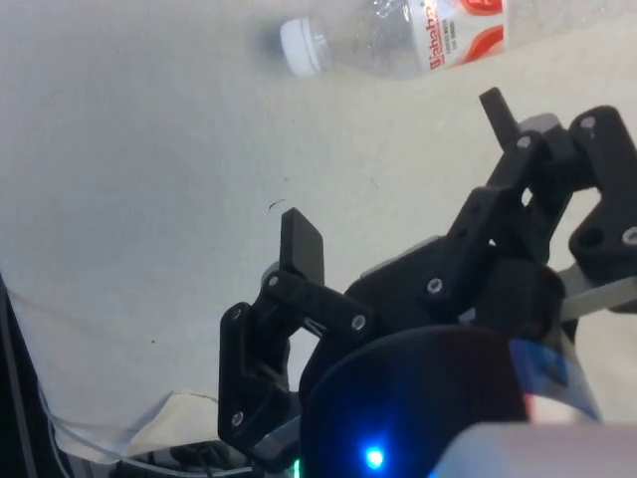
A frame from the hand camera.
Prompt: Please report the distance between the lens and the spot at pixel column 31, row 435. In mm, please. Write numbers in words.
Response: Seven hundred fifteen millimetres

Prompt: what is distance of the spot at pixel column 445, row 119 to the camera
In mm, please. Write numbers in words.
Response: Four hundred thirty millimetres

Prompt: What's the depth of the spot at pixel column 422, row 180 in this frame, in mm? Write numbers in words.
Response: Four hundred sixty-six millimetres

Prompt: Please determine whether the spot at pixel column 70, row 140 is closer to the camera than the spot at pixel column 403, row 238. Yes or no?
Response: Yes

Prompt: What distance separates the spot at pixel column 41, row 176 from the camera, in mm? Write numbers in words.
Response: Four hundred fifty-seven millimetres

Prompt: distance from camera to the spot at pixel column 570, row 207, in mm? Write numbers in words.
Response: Four hundred ninety millimetres

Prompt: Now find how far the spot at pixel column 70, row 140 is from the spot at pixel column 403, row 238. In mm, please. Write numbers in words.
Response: Two hundred sixty-eight millimetres

